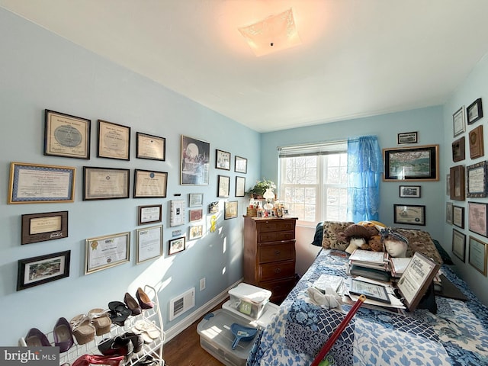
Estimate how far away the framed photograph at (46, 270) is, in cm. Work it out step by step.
Edges: (17, 275), (69, 265)
True size ~ 32.2 cm
Size in the image = sqrt((69 - 17)**2 + (275 - 265)**2) = 53 px
Focal length ~ 190 px
Depth = focal length * true size / size in the image = 190 * 32.2 / 53 = 115.4 cm
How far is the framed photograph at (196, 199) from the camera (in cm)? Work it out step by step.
Edges: (188, 200), (203, 200)
True size ~ 17.0 cm
Size in the image = 203 - 188 = 15 px
Depth = focal length * true size / size in the image = 190 * 17.0 / 15 = 215.3 cm
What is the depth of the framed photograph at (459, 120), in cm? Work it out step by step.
Edges: (458, 109), (459, 135)
True size ~ 24.8 cm
Size in the image = sqrt((459 - 458)**2 + (135 - 109)**2) = 26 px
Depth = focal length * true size / size in the image = 190 * 24.8 / 26 = 181.2 cm
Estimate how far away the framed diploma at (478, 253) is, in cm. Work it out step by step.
Edges: (469, 235), (487, 275)
True size ~ 32.9 cm
Size in the image = sqrt((487 - 469)**2 + (275 - 235)**2) = 44 px
Depth = focal length * true size / size in the image = 190 * 32.9 / 44 = 142.1 cm
